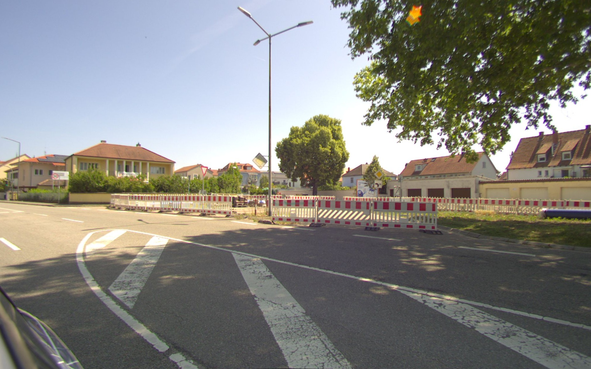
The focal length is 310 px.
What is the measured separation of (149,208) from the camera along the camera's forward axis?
20169mm

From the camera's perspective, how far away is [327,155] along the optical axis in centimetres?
4124

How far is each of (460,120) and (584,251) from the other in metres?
9.48

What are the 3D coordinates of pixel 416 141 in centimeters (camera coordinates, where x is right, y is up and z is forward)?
(650, 209, 1587)

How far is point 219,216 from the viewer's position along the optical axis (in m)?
16.7

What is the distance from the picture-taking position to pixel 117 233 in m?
10.1

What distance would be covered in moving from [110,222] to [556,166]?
5715 centimetres

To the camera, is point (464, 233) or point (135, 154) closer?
point (464, 233)

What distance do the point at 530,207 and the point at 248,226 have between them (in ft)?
58.7

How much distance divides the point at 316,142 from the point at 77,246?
1390 inches

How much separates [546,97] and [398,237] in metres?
10.4

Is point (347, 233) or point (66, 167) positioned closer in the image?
point (347, 233)

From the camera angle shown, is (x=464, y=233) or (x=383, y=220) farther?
(x=383, y=220)

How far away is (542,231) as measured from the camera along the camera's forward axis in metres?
9.26

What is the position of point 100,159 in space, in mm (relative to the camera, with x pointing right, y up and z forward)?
(-30073, 3744, 48538)

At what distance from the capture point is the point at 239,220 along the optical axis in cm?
1407

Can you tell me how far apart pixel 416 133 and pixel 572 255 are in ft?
33.5

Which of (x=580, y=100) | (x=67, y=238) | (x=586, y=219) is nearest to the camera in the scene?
(x=67, y=238)

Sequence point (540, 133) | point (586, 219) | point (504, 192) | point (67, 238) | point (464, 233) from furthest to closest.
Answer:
point (540, 133) → point (504, 192) → point (586, 219) → point (464, 233) → point (67, 238)

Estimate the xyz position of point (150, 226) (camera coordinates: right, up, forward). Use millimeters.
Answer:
(-5424, -1630, 11854)

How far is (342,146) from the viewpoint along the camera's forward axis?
43.9 meters

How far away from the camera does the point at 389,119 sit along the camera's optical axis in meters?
16.6

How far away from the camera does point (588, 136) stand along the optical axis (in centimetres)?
4486
